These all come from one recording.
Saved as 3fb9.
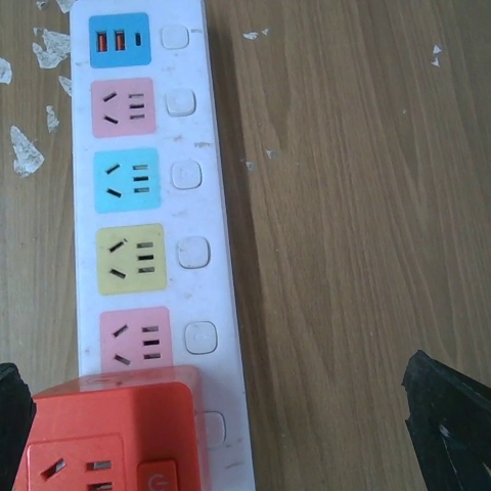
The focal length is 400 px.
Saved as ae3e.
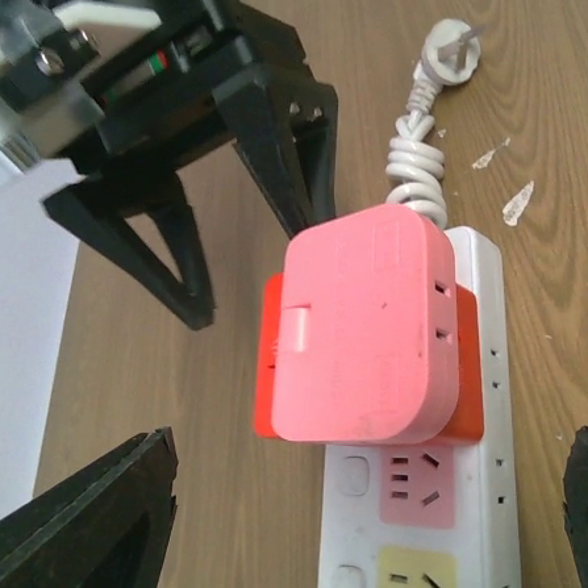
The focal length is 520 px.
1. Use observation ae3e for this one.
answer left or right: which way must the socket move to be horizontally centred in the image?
left
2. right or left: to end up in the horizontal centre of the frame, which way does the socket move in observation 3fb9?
right
